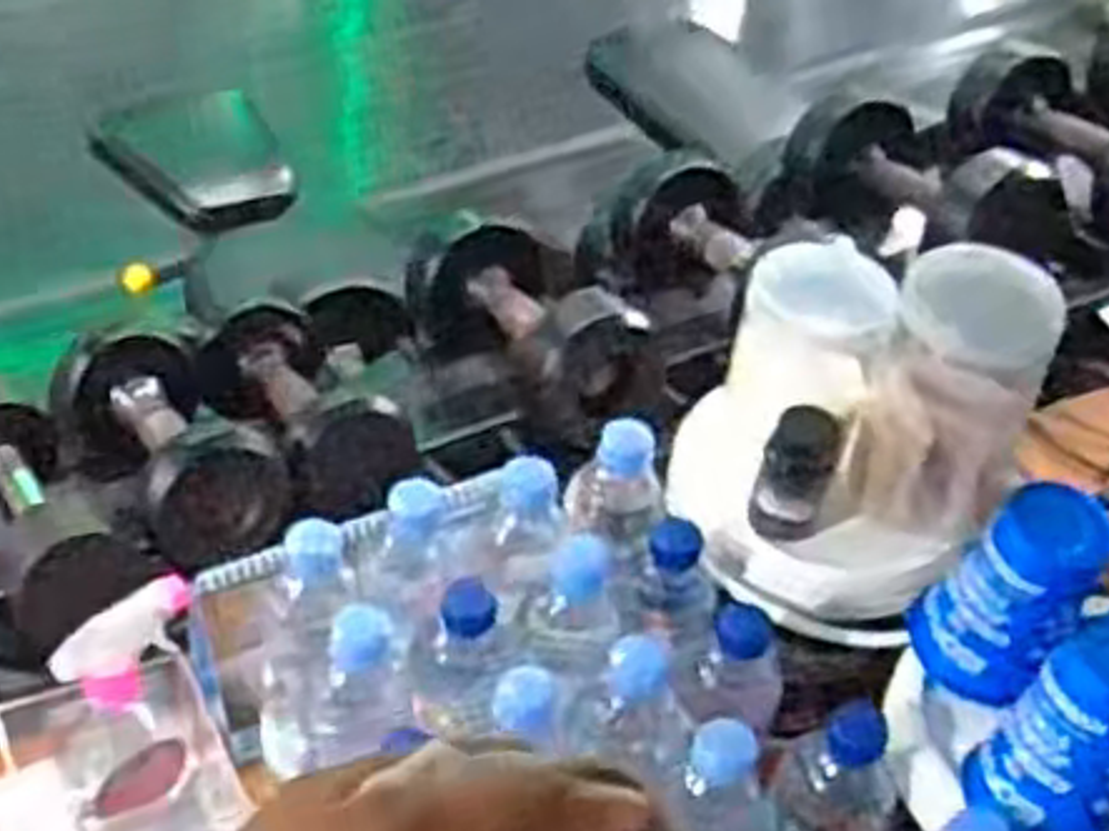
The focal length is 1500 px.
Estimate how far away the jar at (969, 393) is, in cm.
93.2
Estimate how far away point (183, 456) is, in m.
1.091
